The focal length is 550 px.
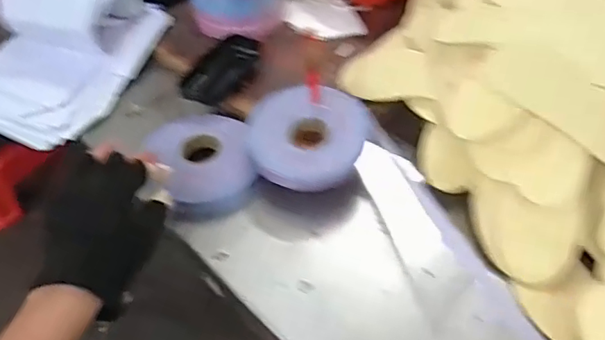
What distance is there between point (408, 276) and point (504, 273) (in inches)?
3.12

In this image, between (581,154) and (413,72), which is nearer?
(581,154)

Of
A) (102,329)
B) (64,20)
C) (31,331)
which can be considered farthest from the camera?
(102,329)

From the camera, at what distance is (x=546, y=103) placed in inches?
17.90

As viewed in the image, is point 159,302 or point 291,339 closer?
point 291,339

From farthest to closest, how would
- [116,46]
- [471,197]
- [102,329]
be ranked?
[102,329] → [116,46] → [471,197]

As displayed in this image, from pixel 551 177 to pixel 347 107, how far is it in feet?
0.626

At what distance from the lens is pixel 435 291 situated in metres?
0.455

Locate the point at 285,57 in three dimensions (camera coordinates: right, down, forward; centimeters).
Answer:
(-1.9, -12.4, 60.2)

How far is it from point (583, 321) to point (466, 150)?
6.62 inches

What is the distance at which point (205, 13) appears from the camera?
2.129ft

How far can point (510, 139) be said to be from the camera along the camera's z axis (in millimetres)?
469

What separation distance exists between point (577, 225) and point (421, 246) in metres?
0.128

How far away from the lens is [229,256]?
1.538 ft

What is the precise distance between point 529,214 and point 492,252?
0.045 metres

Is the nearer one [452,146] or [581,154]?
[581,154]

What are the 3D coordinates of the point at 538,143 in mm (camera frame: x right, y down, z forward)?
(197, -22, 457)

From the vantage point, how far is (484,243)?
18.63 inches

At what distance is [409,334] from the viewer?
0.429 metres

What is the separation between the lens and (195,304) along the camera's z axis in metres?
1.158

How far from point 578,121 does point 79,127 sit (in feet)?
1.581

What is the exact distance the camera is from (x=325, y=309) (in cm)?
44.6

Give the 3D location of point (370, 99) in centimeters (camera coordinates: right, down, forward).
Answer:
(6.9, -7.2, 55.9)
